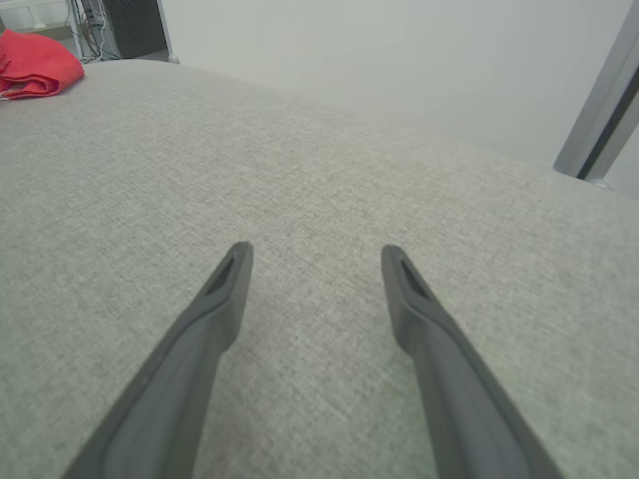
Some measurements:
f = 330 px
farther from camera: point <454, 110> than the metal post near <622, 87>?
yes
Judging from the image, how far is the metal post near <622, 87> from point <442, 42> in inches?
9.1 inches
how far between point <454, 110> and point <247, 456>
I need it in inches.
21.4 inches
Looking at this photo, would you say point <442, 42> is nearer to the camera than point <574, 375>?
no
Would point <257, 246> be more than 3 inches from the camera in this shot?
yes
